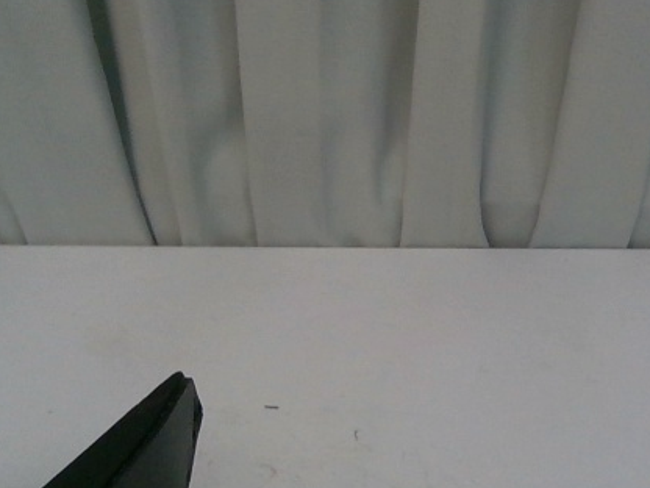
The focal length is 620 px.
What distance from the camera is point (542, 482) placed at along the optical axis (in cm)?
38.0

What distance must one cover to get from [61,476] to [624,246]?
1.999 feet

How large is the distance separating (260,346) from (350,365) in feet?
0.251

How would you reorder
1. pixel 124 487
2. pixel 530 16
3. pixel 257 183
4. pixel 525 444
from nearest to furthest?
pixel 124 487
pixel 525 444
pixel 530 16
pixel 257 183

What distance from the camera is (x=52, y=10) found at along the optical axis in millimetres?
499

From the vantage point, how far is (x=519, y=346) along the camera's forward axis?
489 millimetres

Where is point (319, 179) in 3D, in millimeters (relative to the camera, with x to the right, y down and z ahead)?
(-4, -59, 571)

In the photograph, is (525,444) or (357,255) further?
(357,255)

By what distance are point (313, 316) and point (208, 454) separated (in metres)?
0.157

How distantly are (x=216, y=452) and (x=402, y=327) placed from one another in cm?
18.3

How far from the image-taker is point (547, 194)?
559 millimetres

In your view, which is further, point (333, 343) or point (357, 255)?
point (357, 255)

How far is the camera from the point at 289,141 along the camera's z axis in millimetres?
545

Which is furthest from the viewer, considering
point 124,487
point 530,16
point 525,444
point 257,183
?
point 257,183

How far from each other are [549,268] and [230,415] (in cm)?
32.5

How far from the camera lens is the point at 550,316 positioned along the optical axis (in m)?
0.520

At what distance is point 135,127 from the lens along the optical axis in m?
0.580

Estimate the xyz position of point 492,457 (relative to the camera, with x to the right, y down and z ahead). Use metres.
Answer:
(0.110, 0.139, 0.398)

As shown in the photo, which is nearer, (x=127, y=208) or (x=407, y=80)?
(x=407, y=80)

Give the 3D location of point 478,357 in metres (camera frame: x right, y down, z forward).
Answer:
(0.121, 0.089, 0.481)

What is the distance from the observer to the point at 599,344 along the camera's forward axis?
19.13 inches

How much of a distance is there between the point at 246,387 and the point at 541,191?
0.319 metres

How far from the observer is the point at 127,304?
22.19 inches
